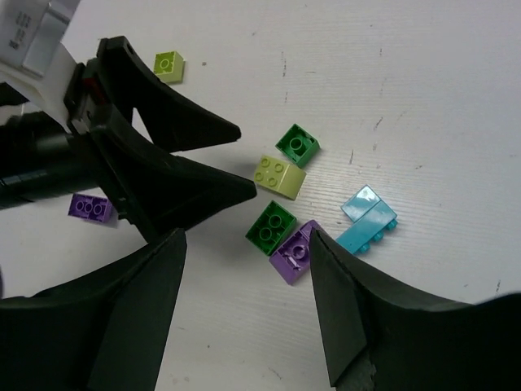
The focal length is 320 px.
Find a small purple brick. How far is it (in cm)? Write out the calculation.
Pixel: (85, 207)
Opposite edges: (88, 219), (93, 196)
Size in the image = √((93 − 88)² + (219 − 196)²) = 24 px
Actual size ≈ 2.9 cm
Depth = focal length × actual size ÷ size in the image = 320 × 2.9 ÷ 24 = 38.7 cm
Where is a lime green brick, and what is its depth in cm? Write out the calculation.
Pixel: (281, 177)
Opposite edges: (257, 167), (301, 185)
Size in the image = √((301 − 257)² + (185 − 167)²) = 48 px
Actual size ≈ 5.0 cm
Depth = focal length × actual size ÷ size in the image = 320 × 5.0 ÷ 48 = 33.3 cm
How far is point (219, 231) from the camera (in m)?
0.363
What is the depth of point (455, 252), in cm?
28.0
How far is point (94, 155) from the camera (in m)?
0.186
